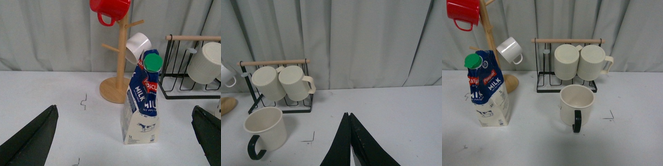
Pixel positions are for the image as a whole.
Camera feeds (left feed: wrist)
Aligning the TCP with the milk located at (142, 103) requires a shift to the right.
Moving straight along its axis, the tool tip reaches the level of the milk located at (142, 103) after 162 millimeters.
